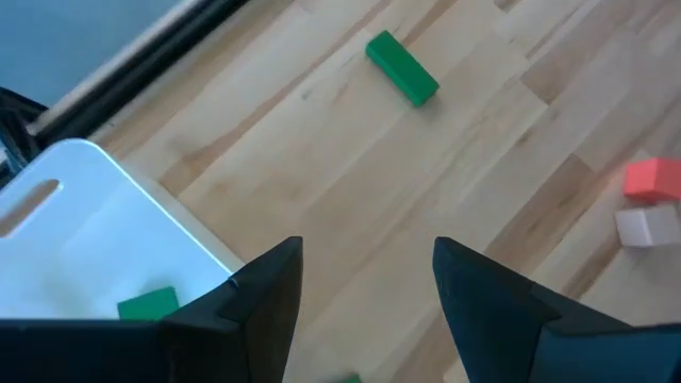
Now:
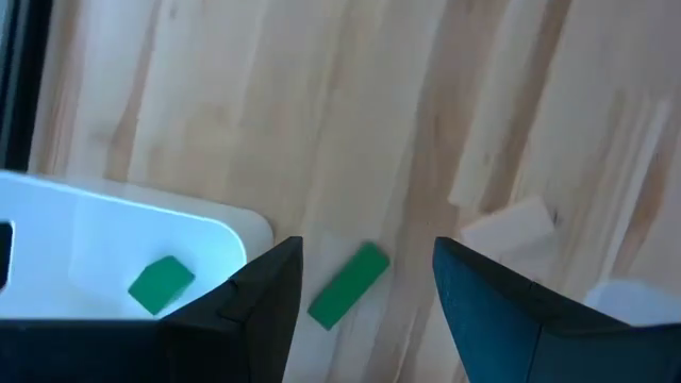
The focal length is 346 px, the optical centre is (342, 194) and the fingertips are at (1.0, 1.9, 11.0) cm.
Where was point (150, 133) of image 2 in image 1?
[225, 171]
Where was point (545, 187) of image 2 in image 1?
out of view
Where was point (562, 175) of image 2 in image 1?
out of view
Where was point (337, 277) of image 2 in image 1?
out of view
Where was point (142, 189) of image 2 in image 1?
[186, 212]
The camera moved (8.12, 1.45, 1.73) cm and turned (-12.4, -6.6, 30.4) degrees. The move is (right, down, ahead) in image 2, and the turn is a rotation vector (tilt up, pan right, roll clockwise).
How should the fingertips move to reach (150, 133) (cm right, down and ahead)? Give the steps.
In image 1: (225, 171)
Lens distortion: small
Without the rotation = (225, 171) rotated by (12.4, 6.6, -30.4) degrees = (250, 152)
Parallax in x = 250 - 150 = 100 px
Pixels from centre = 250 - 342 = -92 px
Depth = (focal length · move right - pixels from centre · move ahead) / parallax = (346 · 8.12 - (-92) · 1.73) / 100 = (2809.52 - (-159.16)) / 100 = 2968.68 / 100 = 29.7 cm
Right of the camera ≈ -16.7 cm
Down from the camera ≈ -5.3 cm
From the fingertips = (right, down, depth) - fingertips = (-16.7, -5.3, 29.7) - (1.0, 1.9, 11.0) = (-17.7, -7.2, 18.7) cm
Between the fingers? no
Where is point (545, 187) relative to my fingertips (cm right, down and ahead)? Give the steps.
In image 1: out of view, so can't triangulate
Depth by eye ≈ 26.2 cm
Right of the camera = (x - centre x) · depth / focal length = (545 - 342) · 26.2 / 346 = 15.4 cm
Down from the camera = (y - centre y) · depth / focal length = (187 - 194) · 26.2 / 346 = -0.5 cm
From the fingertips = (right, down, depth) - fingertips = (15.4, -0.5, 26.2) - (1.0, 1.9, 11.0) = (14.4, -2.4, 15.2) cm
Between the fingers? no
